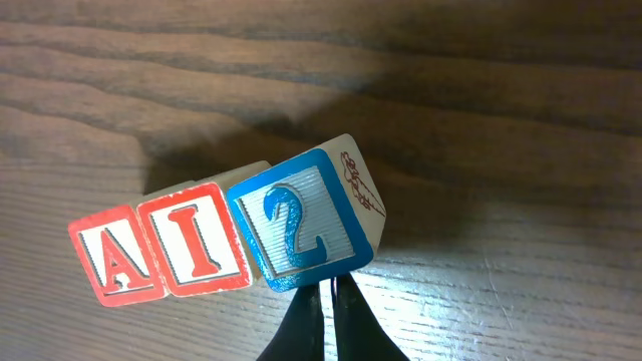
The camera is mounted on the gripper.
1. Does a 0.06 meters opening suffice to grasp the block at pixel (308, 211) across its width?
Yes.
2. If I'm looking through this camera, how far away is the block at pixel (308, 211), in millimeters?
76
